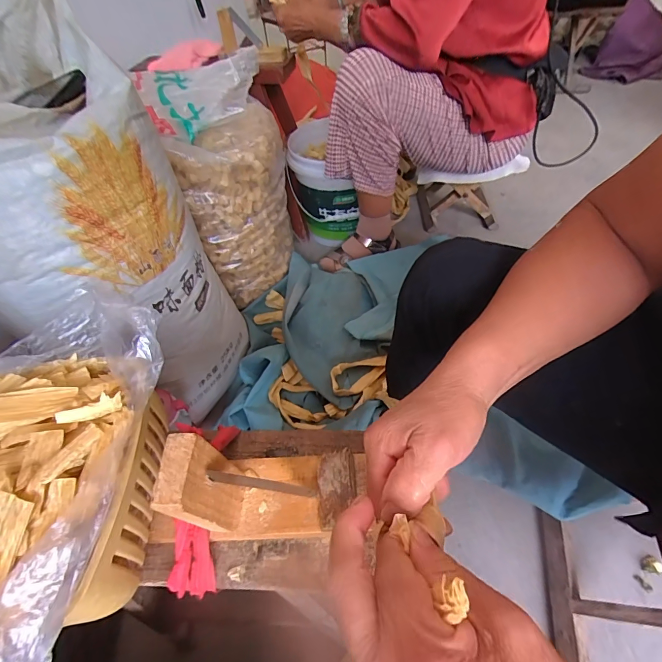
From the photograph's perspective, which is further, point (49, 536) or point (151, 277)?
point (151, 277)

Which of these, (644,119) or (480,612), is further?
(644,119)

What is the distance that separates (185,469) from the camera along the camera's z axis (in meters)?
0.21

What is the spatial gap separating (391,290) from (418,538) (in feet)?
2.15

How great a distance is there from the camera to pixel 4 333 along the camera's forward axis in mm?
498

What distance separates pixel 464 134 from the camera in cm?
77.3

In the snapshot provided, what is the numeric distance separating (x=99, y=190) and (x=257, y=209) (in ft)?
1.24

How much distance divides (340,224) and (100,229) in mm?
674

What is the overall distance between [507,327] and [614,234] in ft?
0.36

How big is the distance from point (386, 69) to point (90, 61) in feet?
1.59

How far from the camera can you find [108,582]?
22.4cm

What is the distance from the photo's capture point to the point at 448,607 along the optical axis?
14.1 cm

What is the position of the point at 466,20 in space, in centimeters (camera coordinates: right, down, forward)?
(24.5, -56.2, 66.6)

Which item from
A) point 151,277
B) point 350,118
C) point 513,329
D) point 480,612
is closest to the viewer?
point 480,612

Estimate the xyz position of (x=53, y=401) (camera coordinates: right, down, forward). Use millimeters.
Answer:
(-196, 50, 260)

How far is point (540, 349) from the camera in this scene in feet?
0.90

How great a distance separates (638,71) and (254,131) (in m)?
1.90

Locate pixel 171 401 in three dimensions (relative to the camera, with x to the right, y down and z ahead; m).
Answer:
(-0.239, 0.106, 0.550)

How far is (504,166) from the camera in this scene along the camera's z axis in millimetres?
887

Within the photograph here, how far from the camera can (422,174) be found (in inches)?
37.22

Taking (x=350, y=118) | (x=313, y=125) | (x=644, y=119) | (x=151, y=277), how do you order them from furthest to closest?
1. (x=644, y=119)
2. (x=313, y=125)
3. (x=350, y=118)
4. (x=151, y=277)

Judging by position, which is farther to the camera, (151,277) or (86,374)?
(151,277)

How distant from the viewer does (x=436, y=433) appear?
21.0 centimetres
